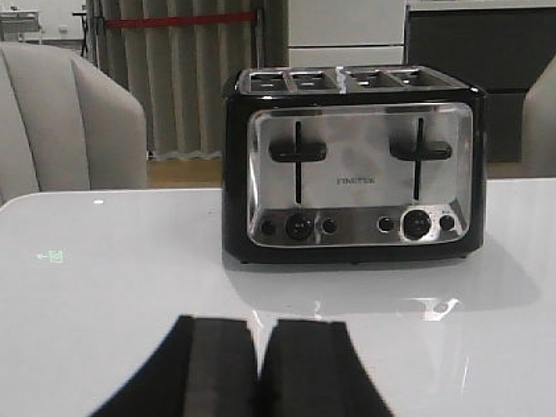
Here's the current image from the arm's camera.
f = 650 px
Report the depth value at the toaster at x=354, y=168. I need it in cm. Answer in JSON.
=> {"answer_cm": 62.4}
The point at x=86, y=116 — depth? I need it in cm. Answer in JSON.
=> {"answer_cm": 160.6}
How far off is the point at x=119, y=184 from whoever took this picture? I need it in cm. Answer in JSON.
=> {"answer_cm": 165.0}
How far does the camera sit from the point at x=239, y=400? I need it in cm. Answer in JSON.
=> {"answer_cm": 9.2}
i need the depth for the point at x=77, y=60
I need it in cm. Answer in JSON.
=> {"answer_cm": 161.8}
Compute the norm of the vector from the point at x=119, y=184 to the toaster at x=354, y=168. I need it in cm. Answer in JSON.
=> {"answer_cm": 113.3}
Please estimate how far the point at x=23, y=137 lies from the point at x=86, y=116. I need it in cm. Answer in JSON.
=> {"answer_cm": 16.8}
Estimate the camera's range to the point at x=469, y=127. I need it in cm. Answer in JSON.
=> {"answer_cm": 61.6}
